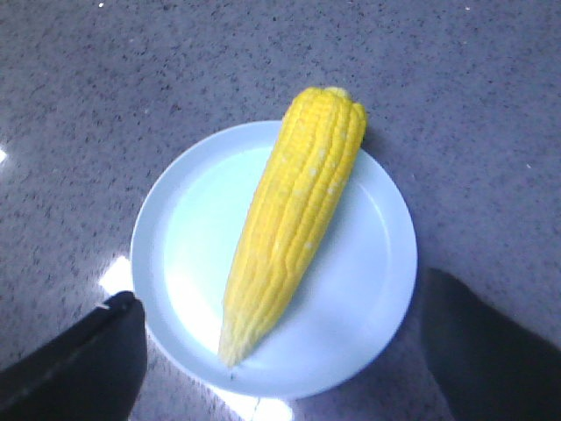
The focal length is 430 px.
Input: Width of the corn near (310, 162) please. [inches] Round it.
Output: 2 inches
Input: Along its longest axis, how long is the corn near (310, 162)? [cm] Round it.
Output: 18 centimetres
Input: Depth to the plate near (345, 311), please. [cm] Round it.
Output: 28 centimetres
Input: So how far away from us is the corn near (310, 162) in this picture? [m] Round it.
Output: 0.25 metres
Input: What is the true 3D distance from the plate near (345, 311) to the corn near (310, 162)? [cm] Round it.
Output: 10 centimetres
